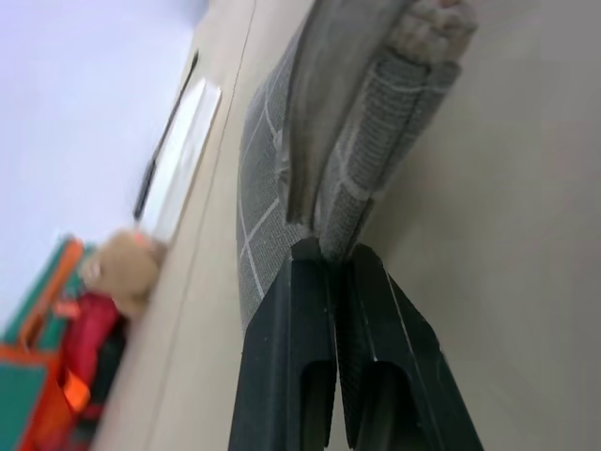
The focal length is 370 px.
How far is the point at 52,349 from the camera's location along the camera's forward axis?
37.7 cm

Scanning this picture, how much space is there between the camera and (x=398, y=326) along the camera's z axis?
64 millimetres

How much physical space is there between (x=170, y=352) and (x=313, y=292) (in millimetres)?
258

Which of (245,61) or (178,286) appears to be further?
(245,61)

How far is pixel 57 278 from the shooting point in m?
0.40

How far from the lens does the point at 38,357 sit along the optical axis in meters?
0.36

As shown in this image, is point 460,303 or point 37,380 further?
point 37,380

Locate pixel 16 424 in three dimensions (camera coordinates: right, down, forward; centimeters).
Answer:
(-26.3, 18.5, 34.7)

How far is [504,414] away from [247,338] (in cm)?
6.2

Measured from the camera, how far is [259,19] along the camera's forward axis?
43.2 centimetres

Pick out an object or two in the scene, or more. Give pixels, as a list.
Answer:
- fabric (273,160)

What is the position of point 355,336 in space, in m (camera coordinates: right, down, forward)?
(0.010, 0.019, 0.065)

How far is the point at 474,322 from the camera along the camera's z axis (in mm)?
94

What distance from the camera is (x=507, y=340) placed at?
8.7 centimetres

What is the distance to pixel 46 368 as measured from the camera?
1.205 ft

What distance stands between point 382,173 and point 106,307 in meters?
0.43

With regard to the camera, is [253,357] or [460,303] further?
[460,303]

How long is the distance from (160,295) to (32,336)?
0.14 metres
